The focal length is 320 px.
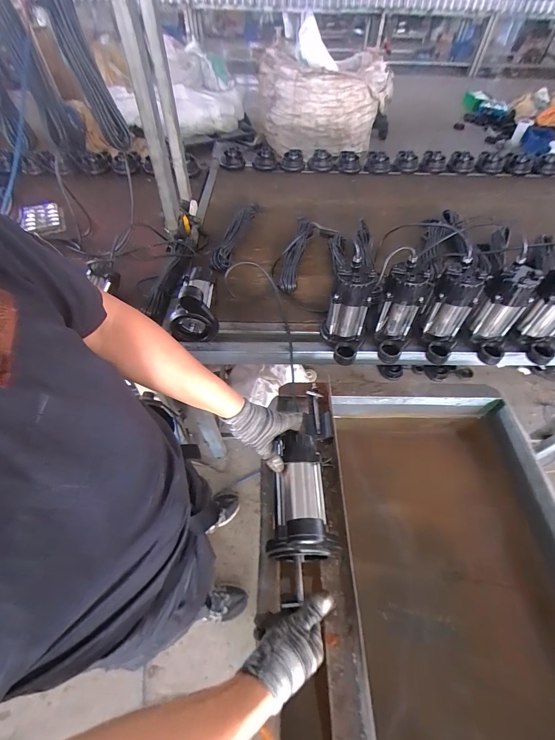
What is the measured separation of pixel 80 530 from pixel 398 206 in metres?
1.42

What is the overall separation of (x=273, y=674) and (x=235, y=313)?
76.0 cm

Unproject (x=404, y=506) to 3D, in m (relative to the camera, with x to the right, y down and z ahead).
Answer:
(0.307, 0.330, 0.761)

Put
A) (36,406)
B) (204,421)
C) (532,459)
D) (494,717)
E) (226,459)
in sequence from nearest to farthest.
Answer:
(36,406) → (494,717) → (532,459) → (204,421) → (226,459)

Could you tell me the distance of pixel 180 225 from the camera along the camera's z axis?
1014 mm

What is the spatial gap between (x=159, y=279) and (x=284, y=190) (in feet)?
2.40

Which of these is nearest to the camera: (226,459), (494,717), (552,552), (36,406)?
(36,406)

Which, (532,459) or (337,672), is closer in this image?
(337,672)

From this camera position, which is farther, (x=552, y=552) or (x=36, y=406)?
(x=552, y=552)

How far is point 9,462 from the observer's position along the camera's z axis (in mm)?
205

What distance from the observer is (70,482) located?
0.25 metres

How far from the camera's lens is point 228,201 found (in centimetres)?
134.1

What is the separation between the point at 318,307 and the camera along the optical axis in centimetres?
91.8

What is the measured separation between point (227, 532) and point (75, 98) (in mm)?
1405

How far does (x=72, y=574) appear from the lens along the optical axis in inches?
9.29

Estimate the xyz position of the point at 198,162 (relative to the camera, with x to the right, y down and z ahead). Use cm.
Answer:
(-36.2, -96.1, 146.5)

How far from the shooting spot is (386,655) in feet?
2.05

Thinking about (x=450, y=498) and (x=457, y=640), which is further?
(x=450, y=498)

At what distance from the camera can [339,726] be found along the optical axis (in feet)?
1.45

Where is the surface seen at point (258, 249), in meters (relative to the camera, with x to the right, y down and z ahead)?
(-0.064, -0.411, 1.073)

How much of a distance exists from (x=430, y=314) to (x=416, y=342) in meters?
0.09

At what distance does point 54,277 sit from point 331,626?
2.005 feet

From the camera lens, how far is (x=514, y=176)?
1.39 m
